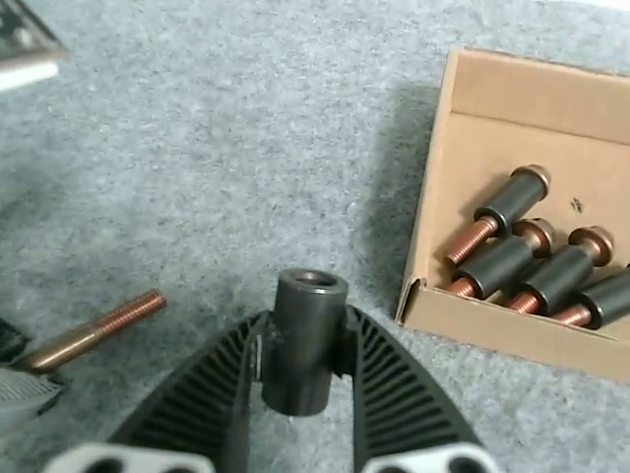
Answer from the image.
1. Who is nearer to the camera, the short black cylindrical sleeve @ (307, 290) or the open brown cardboard box @ (492, 326)?
the short black cylindrical sleeve
2. Compare the spot at (85, 105) with the spot at (76, 249): which one is closer to the camera?
the spot at (76, 249)
3. The spot at (296, 168) closer than 20 centimetres to the lens?
no
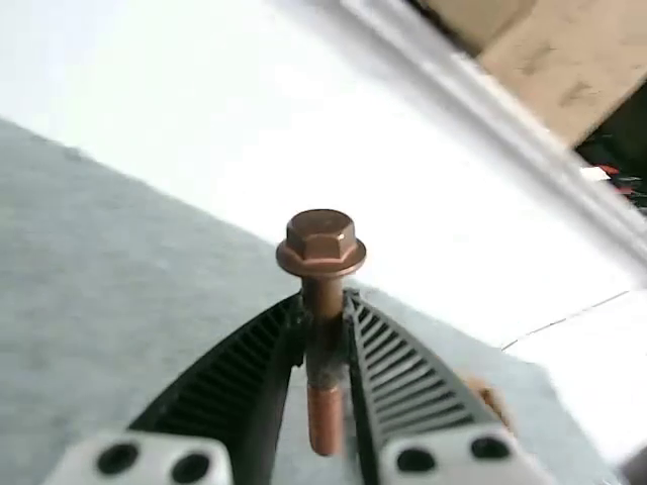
4. Who is nearer to the camera, the spot at (167, 84) or the copper hex-head bolt @ (321, 246)?
the copper hex-head bolt @ (321, 246)
5. Compare the spot at (165, 134) with the spot at (526, 122): which one is closer to the camera?
the spot at (165, 134)
6. The spot at (123, 240) closer than 20 centimetres to the lens?
no
